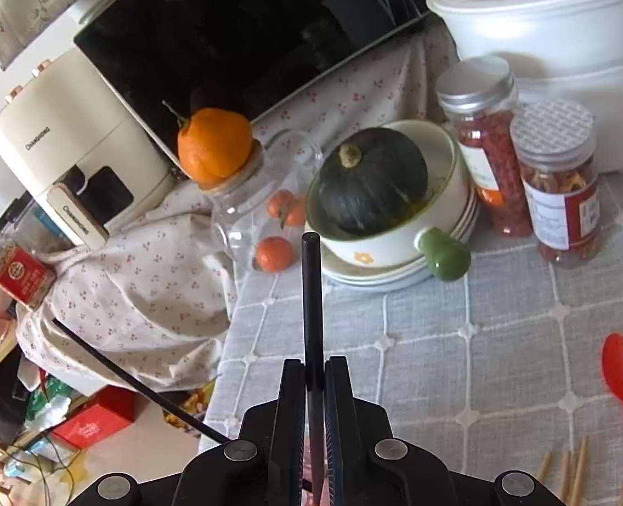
> Please give distance of the point at (x=16, y=146) from the point at (x=402, y=462).
(A) 64.7 centimetres
(B) 92.2 centimetres
A
> Please give distance of the point at (x=232, y=253) from the point at (x=208, y=91).
(A) 44.6 centimetres
(B) 20.9 centimetres
(C) 4.6 centimetres
(D) 9.8 centimetres
B
> Please give distance of the point at (x=396, y=190) from the point at (x=396, y=50).
(A) 32.8 centimetres
(B) 71.4 centimetres
A
> How far off is the point at (x=16, y=146) from whoever took this picture?
(A) 7.7 centimetres
(B) 46.8 centimetres
(C) 25.7 centimetres
(D) 14.1 centimetres
B
> Can you see whether the point at (x=396, y=190) or the point at (x=208, y=91) is farther from the camera?
(A) the point at (x=208, y=91)
(B) the point at (x=396, y=190)
A
> Is the point at (x=396, y=50) more in the foreground than the point at (x=581, y=180)?
(A) No
(B) Yes
A
> in the picture how much farther away the point at (x=232, y=253) is than the point at (x=402, y=462)
(A) 26.2 centimetres
(B) 39.3 centimetres
B
